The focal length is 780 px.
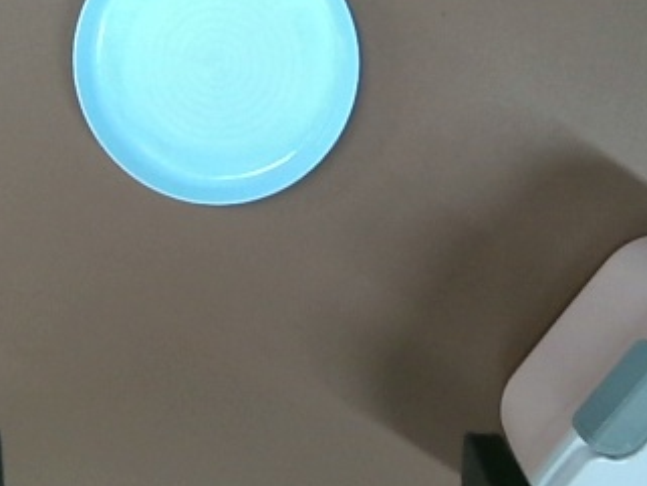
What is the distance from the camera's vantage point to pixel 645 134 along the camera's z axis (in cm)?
55.5

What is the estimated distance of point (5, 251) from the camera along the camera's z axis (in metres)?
0.545

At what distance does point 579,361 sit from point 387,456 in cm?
17.9

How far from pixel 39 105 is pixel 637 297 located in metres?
0.407

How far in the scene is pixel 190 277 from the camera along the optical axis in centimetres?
56.2

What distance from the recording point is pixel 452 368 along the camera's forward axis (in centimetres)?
60.0

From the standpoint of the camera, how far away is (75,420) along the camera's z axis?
1.936 feet

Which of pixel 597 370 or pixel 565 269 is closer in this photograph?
pixel 597 370

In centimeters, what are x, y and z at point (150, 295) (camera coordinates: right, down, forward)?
(-12.6, 3.7, 56.4)

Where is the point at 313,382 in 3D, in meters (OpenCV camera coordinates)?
(-0.008, 0.103, 0.595)

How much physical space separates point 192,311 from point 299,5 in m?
0.231

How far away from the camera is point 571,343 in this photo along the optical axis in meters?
0.538

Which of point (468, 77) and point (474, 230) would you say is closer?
point (468, 77)

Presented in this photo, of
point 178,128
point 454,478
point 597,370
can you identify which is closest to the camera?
point 597,370

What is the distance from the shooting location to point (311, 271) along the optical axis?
567mm

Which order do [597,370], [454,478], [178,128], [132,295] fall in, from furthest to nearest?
[454,478] → [132,295] → [178,128] → [597,370]

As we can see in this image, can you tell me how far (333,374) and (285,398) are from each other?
4.1 cm

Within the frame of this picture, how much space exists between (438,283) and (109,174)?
248 millimetres

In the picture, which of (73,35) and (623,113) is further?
(623,113)

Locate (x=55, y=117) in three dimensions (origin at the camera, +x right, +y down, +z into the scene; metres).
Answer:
(-0.183, -0.085, 0.519)

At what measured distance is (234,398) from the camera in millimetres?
594

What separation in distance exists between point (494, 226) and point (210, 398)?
0.803ft

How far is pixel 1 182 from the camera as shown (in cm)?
53.0
